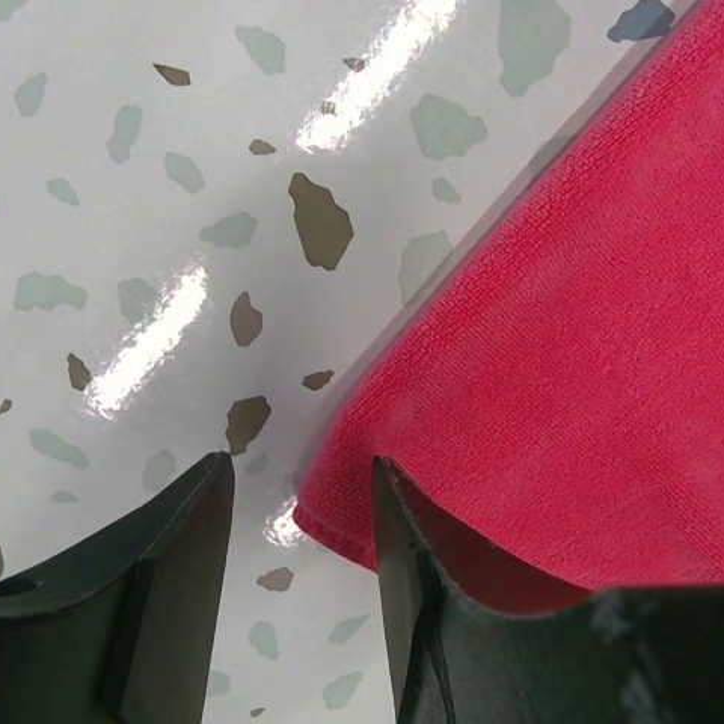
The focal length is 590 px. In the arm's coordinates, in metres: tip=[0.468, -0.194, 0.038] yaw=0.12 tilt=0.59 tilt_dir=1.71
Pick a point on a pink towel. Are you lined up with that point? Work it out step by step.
Pink towel: at (592, 398)
Going straight down, the gripper lands at: (303, 435)
Offset right in the image: about 0.081 m
Offset up in the image: about 0.011 m
Image right, in the arm's axes = (cos(yaw), sin(yaw)) = (cos(0.12), sin(0.12)) = (0.993, 0.120)
Image up, in the arm's axes = (-sin(yaw), cos(yaw)) = (-0.120, 0.993)
Move = offset right * image right + offset up * image up = 0.081 * (0.993, 0.120) + 0.011 * (-0.120, 0.993) = (0.079, 0.021) m
New position = tip + move = (0.468, -0.194) + (0.079, 0.021) = (0.547, -0.173) m
Length of the move = sqrt(0.079^2 + 0.021^2) = 0.082 m
Lined up (within 0.02 m)? 0.082 >= 0.02, so no
